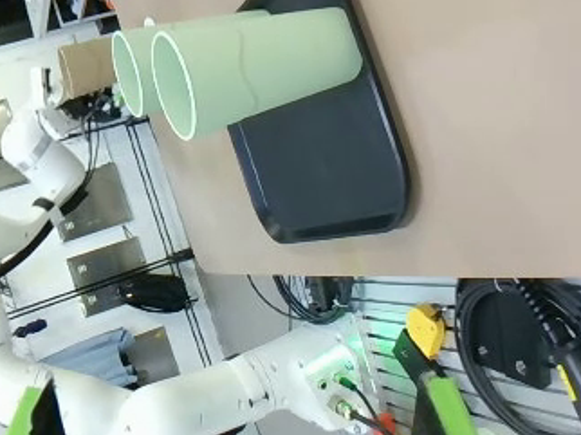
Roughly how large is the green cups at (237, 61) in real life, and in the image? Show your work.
Real span: about 17.0 cm
Edge pixels: (156, 92), (347, 20)
Span in the image = sqrt((347 - 156)^2 + (92 - 20)^2) = 204 px
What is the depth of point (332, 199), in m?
0.656
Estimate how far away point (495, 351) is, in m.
0.691
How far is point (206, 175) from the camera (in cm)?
100.7
